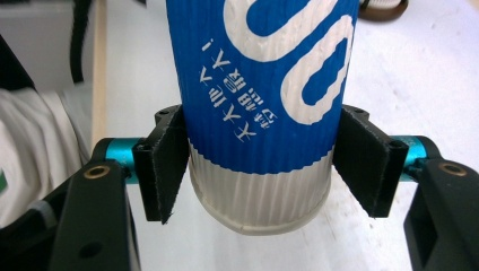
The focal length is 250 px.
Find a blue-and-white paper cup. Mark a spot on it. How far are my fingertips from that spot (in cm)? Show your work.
Where the fingertips would meet: pixel (258, 153), depth ≈ 11.2 cm
Blue-and-white paper cup: pixel (261, 51), depth ≈ 7.0 cm
Ahead = object depth − fingertip depth = 7.0 − 11.2 = -4.2 cm
Right of the fingertips ≈ -0.3 cm
Down from the fingertips ≈ -3.2 cm
Straight-line distance = √(ahead² + right² + down²) = √((-4.2)² + (-0.3)² + (-3.2)²) = 5.3 cm
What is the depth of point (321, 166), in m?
0.094
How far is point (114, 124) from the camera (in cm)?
21.5
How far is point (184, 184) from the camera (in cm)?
19.7
